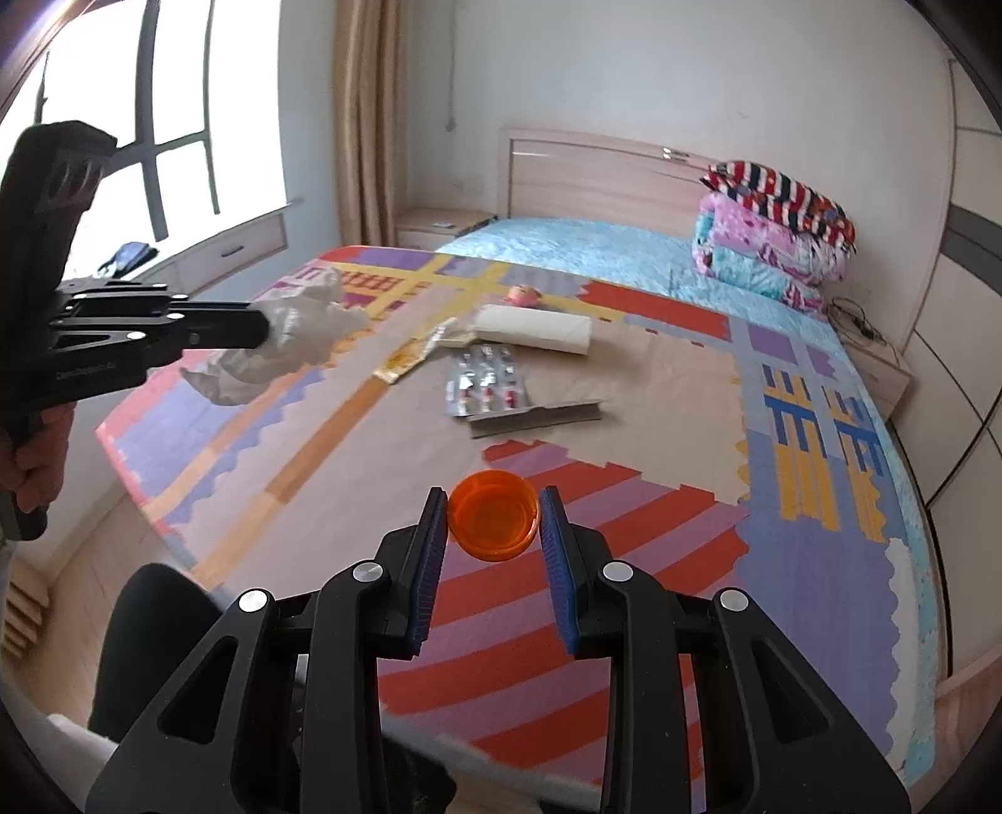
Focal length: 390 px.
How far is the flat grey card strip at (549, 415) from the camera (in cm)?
28.4
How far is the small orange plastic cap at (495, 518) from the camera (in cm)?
13.0
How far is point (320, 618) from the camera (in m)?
0.061
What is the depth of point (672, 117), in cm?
125.1
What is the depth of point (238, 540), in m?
0.194
